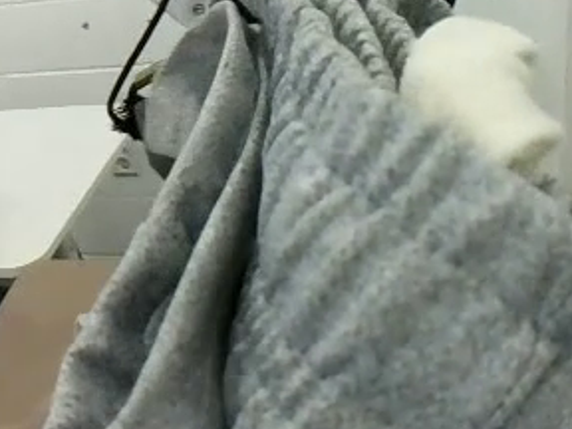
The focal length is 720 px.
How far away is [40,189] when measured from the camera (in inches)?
42.79

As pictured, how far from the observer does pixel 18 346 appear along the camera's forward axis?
2.484 feet

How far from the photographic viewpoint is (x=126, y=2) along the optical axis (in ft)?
5.46

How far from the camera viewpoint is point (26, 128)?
4.284ft

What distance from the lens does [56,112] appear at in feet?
4.46

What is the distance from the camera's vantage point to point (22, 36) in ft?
5.58

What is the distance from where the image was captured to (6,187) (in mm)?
1095

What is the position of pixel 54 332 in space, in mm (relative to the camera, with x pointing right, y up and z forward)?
(-259, -137, 778)

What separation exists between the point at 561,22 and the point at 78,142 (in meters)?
1.18

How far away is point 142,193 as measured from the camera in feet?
6.16

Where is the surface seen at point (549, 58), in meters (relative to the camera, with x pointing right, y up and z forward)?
(0.664, 0.378, 1.691)
